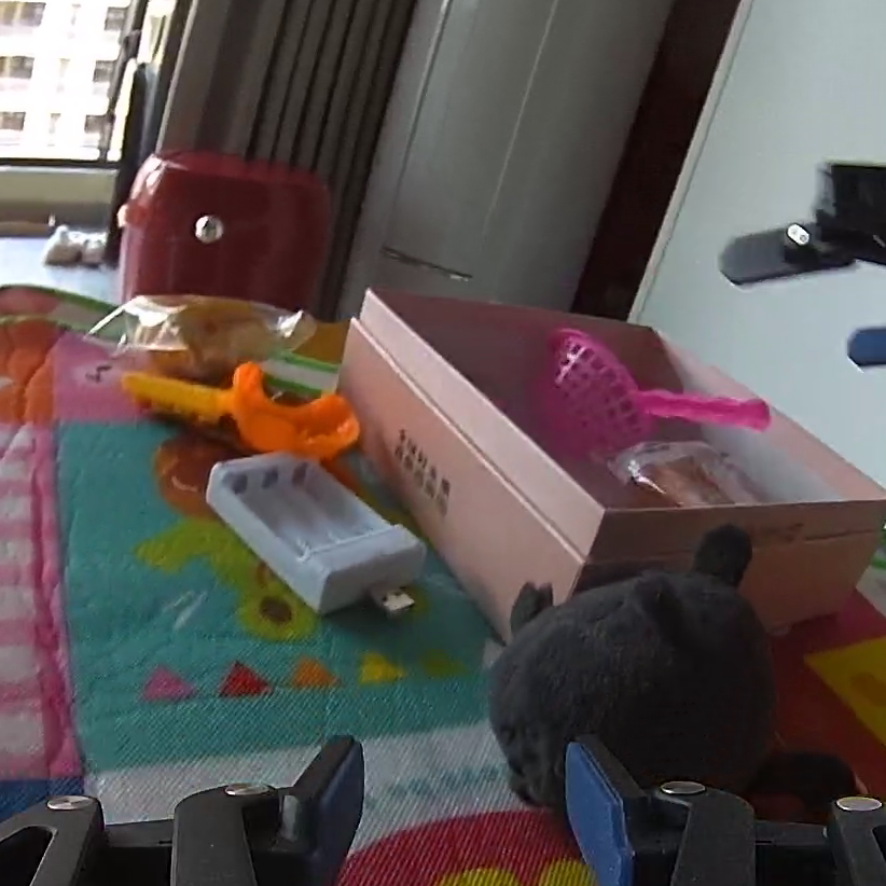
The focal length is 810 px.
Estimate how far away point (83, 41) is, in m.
2.143
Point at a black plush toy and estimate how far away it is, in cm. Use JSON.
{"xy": [633, 673], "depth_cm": 19.3}
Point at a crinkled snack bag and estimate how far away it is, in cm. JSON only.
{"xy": [208, 326], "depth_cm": 36.3}
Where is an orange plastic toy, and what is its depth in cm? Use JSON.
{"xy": [266, 414], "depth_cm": 33.2}
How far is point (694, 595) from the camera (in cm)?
21.0
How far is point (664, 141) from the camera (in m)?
1.031
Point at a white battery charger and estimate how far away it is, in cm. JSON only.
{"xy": [315, 525], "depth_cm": 29.3}
